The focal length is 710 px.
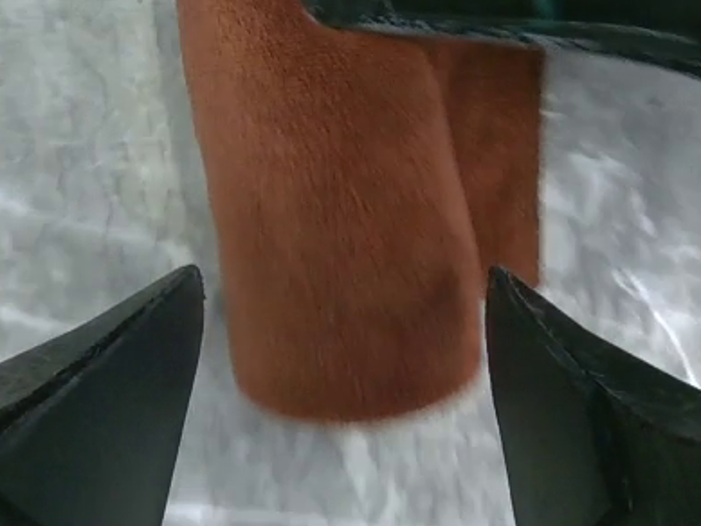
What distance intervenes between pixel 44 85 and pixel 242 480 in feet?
0.43

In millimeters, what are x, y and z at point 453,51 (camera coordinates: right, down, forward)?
(28, -59, 191)

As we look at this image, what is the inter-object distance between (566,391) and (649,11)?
0.250ft

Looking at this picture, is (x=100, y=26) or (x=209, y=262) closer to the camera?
(x=100, y=26)

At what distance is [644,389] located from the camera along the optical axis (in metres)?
0.09

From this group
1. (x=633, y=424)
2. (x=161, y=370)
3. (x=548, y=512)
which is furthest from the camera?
(x=161, y=370)

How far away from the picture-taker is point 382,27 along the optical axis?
0.474 ft

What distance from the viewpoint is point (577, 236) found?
0.772ft

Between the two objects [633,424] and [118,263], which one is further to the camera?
[118,263]

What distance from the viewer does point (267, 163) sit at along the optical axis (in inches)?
6.13

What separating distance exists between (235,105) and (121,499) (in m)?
0.09

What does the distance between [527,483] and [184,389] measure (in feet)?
0.21

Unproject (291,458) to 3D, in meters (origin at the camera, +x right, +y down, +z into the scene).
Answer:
(-0.019, 0.062, 0.233)

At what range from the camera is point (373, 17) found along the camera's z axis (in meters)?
0.14

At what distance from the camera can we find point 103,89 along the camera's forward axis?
0.18 m

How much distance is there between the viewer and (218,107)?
0.513ft

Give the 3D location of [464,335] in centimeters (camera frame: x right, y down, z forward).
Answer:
(2.8, 1.8, 17.6)

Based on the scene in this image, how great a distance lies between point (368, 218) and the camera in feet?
0.52

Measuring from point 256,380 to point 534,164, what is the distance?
0.11 metres

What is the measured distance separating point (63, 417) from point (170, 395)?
0.143 feet

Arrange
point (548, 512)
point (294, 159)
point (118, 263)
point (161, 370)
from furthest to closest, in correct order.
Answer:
1. point (118, 263)
2. point (294, 159)
3. point (161, 370)
4. point (548, 512)

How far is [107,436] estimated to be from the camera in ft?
0.33
